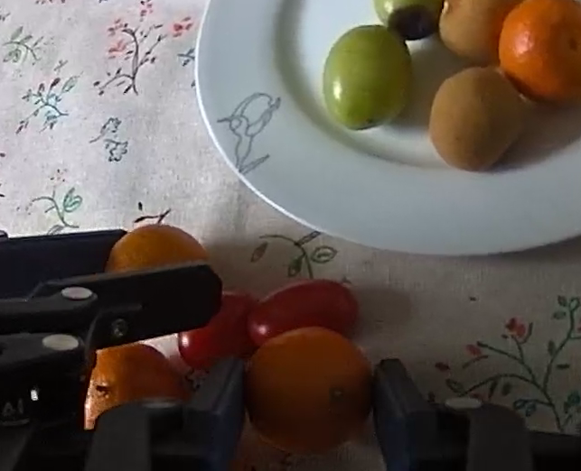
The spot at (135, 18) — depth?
303 mm
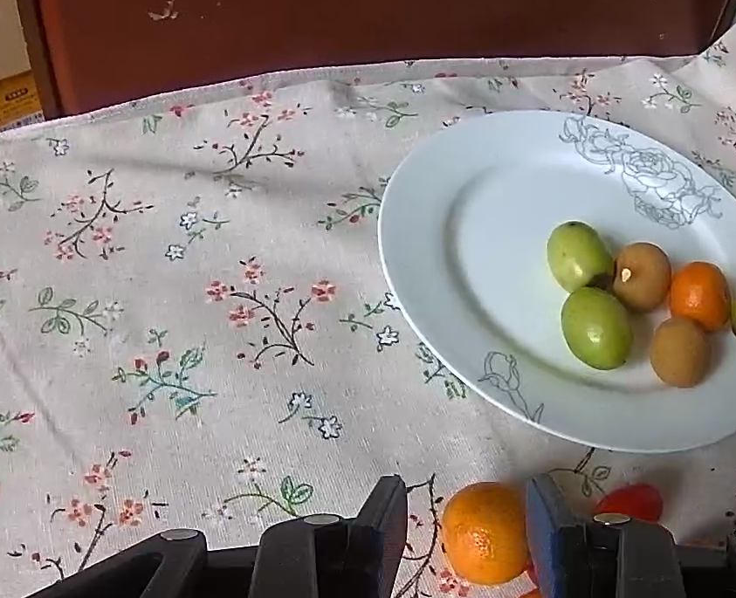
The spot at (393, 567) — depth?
120 mm
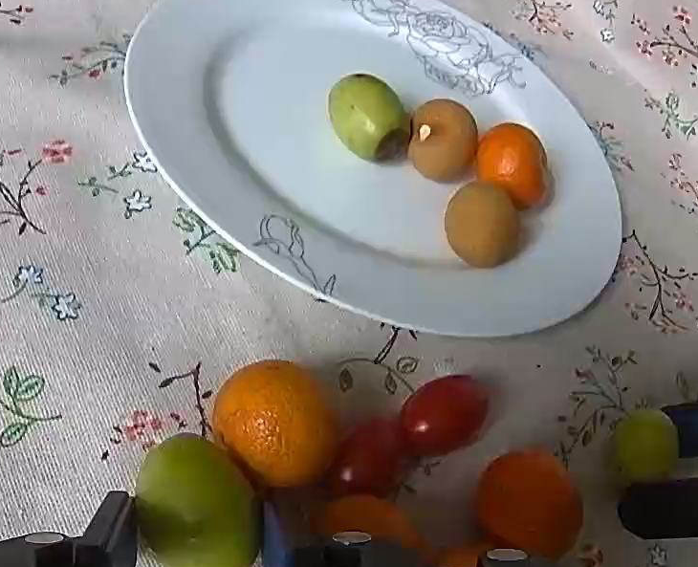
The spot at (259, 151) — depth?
248 mm
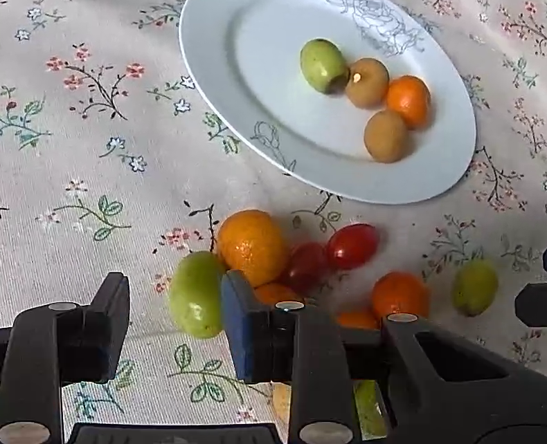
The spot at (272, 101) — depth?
289 mm
